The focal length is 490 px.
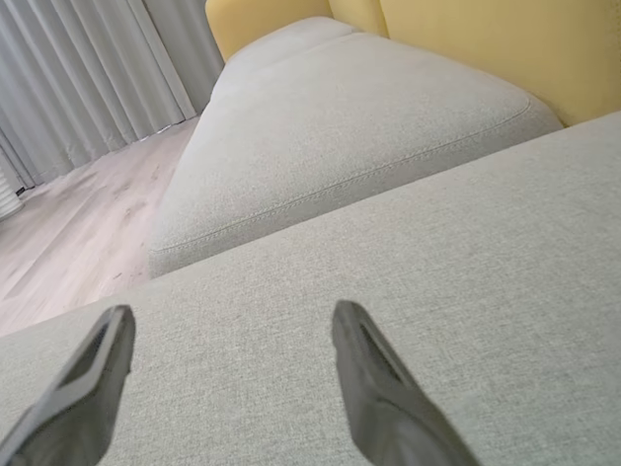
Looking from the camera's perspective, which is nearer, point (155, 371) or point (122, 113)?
point (155, 371)

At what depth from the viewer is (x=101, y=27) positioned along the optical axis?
11.000 ft

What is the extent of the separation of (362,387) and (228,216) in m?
0.564

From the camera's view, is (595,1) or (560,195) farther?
(595,1)

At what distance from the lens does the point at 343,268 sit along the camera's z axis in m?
0.341

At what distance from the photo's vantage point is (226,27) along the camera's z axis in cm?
271.0

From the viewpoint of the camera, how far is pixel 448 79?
75.3 cm

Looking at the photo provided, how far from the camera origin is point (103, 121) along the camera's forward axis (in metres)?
3.606

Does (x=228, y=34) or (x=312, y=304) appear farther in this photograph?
(x=228, y=34)

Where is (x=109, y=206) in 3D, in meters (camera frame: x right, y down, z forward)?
(-0.987, -0.135, 2.296)

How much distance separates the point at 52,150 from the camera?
3.657 metres

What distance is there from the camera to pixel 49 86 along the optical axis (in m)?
3.466

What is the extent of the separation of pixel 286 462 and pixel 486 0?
76.3 cm

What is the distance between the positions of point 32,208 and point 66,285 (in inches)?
67.13

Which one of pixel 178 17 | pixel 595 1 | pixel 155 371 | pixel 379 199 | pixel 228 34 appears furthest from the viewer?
pixel 178 17

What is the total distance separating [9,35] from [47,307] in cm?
278.5

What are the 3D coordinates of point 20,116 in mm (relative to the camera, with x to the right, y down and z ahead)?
(-2226, -920, 3525)

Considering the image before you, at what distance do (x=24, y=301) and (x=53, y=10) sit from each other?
258.3cm

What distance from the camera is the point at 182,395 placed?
27.0cm

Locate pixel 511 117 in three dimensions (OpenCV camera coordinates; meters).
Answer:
(0.231, -0.132, 0.628)

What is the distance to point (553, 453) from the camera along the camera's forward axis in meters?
0.188

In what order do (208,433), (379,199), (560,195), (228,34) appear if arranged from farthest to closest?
(228,34) > (379,199) > (560,195) > (208,433)

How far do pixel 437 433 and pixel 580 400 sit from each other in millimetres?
160
